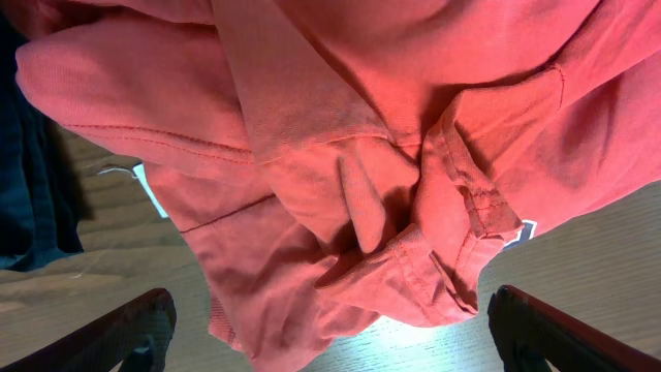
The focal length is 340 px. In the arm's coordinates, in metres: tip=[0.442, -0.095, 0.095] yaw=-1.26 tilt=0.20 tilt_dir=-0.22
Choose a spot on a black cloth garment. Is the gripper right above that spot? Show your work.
Black cloth garment: at (39, 241)
Where the gripper would land: (317, 218)
Error right in the picture ≈ -0.130 m
Error up in the picture ≈ -0.011 m
Picture right, in the arm's axes = (cos(yaw), sin(yaw)) = (cos(-1.26), sin(-1.26)) = (0.306, -0.952)
Picture up, in the arm's axes = (-sin(yaw), cos(yaw)) = (0.952, 0.306)
Move = error right × picture right + error up × picture up = -0.130 × (0.306, -0.952) + (-0.011) × (0.952, 0.306) = (-0.050, 0.120) m
New position = tip + move = (0.442, -0.095) + (-0.050, 0.120) = (0.392, 0.025) m
Distance to move = √((-0.050)² + 0.120²) = 0.130 m
Lined up (within 0.02 m)? 0.130 ≥ 0.02, so no
